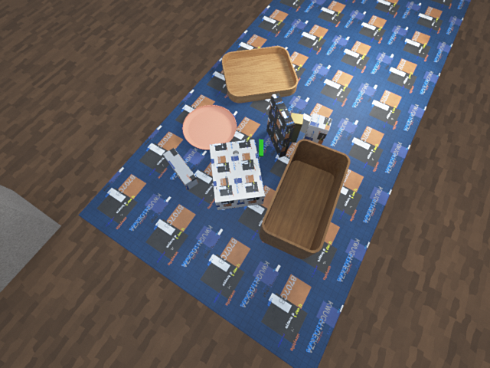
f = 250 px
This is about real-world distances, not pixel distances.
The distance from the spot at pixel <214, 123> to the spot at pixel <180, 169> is 227 millimeters.
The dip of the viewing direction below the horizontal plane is 67°.
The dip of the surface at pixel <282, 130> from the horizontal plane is 90°.
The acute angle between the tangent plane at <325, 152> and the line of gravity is 1°.
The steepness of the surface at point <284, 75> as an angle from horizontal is 0°.
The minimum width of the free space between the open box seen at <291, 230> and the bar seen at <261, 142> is 90 millimeters.
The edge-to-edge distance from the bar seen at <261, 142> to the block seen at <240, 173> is 14 millimeters.
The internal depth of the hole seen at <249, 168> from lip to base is 5 millimeters.
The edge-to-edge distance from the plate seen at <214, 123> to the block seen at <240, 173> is 15 millimeters.
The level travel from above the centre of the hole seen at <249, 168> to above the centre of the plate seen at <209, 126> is 233 millimeters.
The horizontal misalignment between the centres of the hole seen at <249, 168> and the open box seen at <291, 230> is 181 millimeters.
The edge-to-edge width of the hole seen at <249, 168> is 46 millimeters.
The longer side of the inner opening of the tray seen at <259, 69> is 255 millimeters.
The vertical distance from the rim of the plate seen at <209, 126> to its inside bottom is 13 millimeters.
